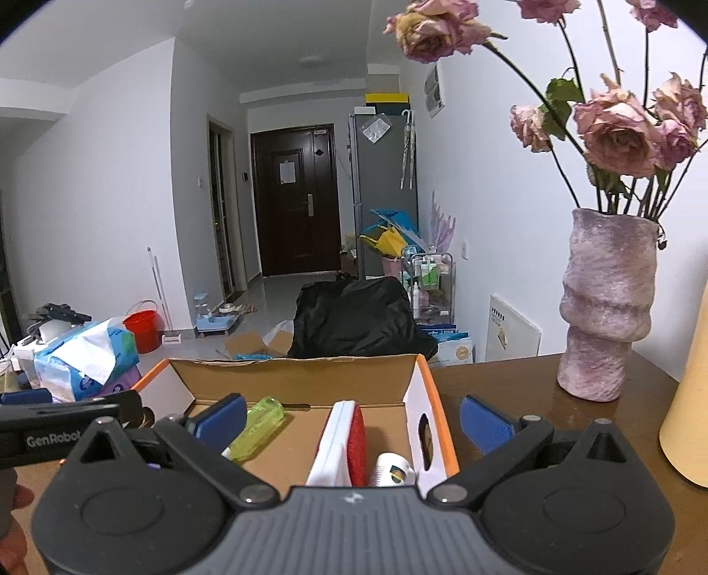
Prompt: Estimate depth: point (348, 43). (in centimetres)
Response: 247.8

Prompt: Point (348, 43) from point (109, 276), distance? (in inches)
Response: 127.6

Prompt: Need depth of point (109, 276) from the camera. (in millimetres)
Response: 2347

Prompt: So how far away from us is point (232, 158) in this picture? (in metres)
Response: 3.525

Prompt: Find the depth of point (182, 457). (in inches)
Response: 2.5

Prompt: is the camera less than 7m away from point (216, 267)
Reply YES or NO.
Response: YES

